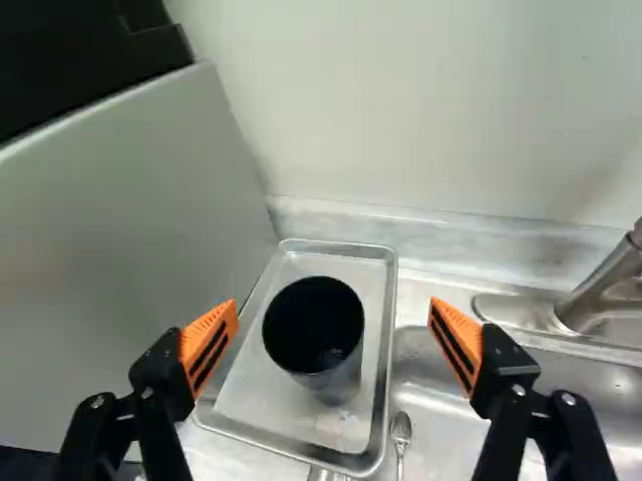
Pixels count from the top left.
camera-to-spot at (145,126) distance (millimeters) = 204
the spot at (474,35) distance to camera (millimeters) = 240
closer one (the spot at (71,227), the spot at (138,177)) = spot at (71,227)
